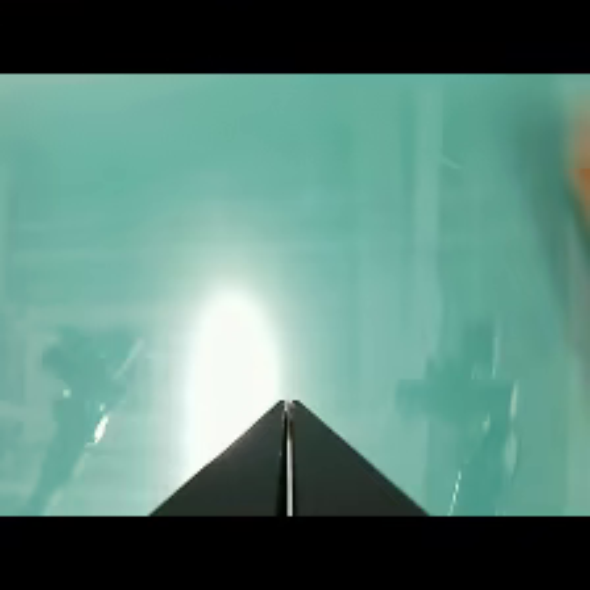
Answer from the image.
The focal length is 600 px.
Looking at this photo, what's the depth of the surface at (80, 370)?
Approx. 47.0 centimeters
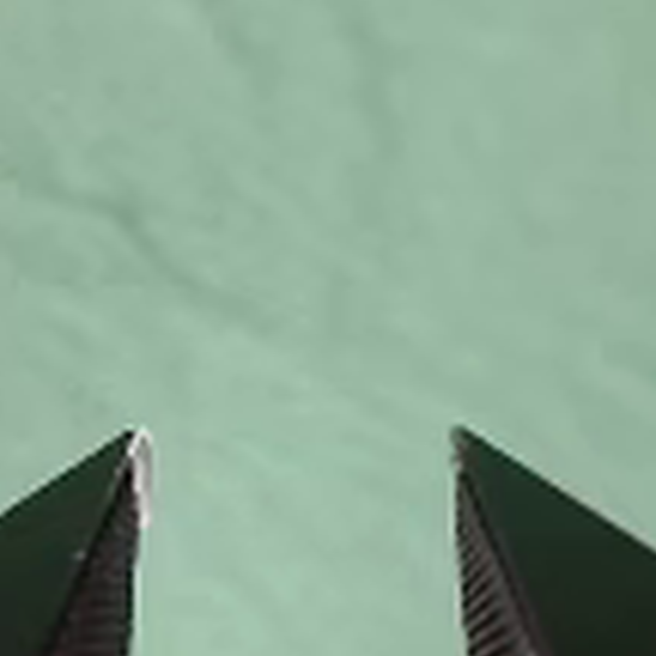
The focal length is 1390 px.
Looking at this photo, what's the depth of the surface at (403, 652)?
Approx. 37.9 centimeters
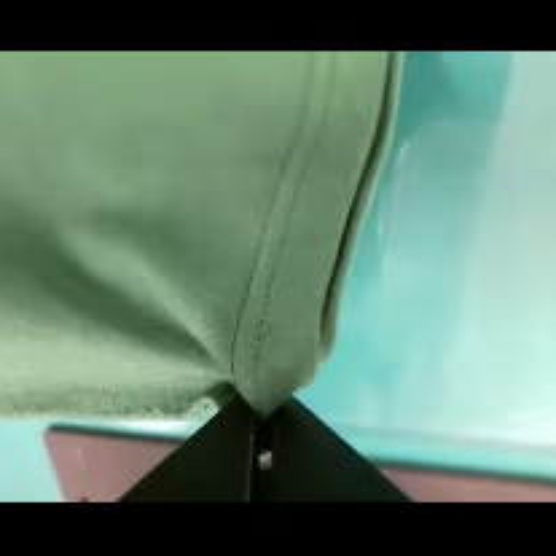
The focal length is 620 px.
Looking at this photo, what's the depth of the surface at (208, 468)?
Approx. 11.3 centimeters
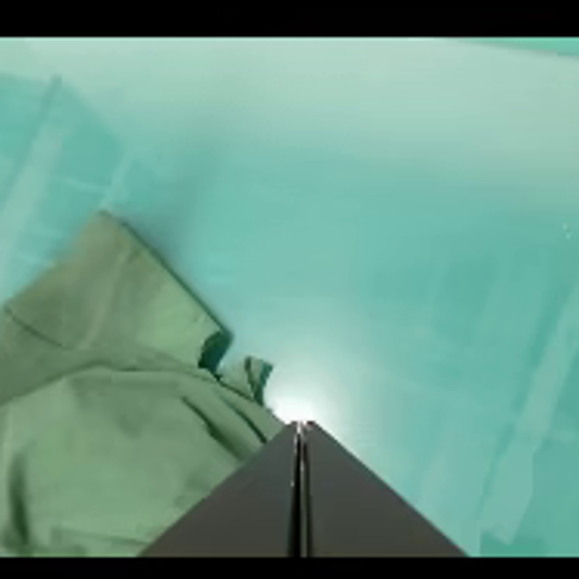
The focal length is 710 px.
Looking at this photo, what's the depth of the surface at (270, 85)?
Approx. 68.0 centimeters
